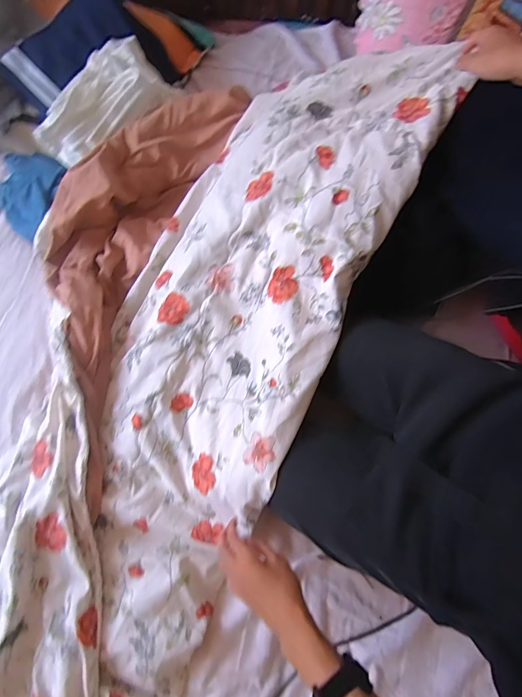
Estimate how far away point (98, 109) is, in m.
0.681
